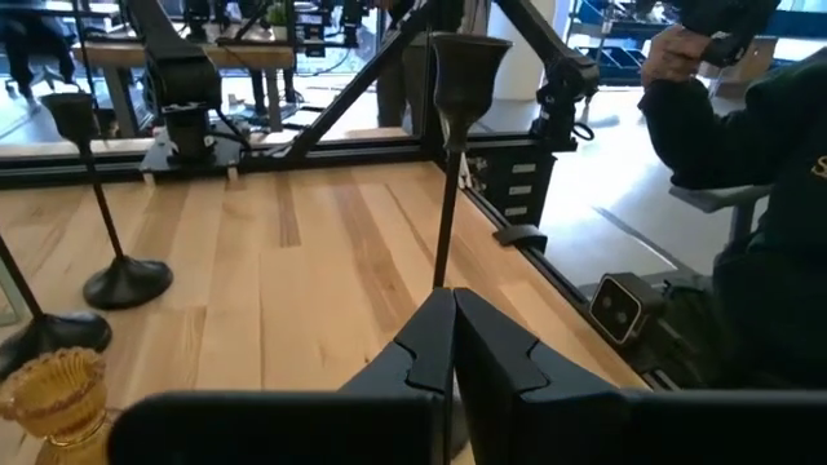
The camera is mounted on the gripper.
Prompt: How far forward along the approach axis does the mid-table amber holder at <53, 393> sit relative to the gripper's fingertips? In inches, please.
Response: 2.4 in

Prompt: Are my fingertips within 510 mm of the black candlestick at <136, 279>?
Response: yep

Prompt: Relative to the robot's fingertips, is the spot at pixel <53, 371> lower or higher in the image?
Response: lower

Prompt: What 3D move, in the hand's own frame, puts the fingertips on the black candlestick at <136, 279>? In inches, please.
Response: left 10.6 in, then down 4.4 in, then forward 9.8 in

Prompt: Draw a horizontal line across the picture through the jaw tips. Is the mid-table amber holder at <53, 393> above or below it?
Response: below

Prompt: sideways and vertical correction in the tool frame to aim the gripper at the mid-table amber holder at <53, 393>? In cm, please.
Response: left 18.0 cm, then down 8.0 cm

